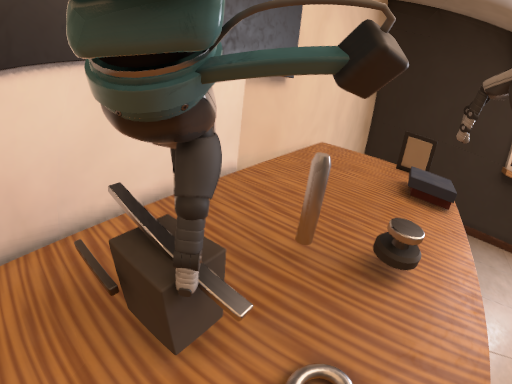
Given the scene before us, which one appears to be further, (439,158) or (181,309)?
(439,158)

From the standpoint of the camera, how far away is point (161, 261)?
18.0 centimetres

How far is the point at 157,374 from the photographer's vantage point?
0.660ft

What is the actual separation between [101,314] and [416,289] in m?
0.480

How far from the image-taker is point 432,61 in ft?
7.010

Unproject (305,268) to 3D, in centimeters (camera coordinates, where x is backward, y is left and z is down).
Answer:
(-39.2, -8.0, 12.4)

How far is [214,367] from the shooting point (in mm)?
222

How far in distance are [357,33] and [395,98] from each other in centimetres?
314.5

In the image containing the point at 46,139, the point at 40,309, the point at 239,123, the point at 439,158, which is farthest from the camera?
the point at 439,158

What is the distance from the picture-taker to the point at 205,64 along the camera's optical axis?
9.1 centimetres

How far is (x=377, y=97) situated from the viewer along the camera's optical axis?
2.677 m

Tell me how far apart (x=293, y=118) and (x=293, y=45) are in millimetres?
339

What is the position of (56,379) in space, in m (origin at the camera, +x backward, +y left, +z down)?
(-0.154, 0.211, 0.198)

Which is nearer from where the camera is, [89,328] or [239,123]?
[89,328]

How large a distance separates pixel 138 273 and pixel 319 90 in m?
1.261

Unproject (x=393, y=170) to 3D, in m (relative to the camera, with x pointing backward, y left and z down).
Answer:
(-1.006, -0.609, -0.095)

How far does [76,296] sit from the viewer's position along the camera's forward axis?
264 mm

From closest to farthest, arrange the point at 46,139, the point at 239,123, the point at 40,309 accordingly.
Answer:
the point at 40,309 → the point at 46,139 → the point at 239,123

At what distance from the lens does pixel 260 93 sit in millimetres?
807

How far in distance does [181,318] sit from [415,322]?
0.325 m

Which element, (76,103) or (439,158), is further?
(439,158)

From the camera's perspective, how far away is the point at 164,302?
159 millimetres

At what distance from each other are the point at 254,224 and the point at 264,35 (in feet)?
1.807
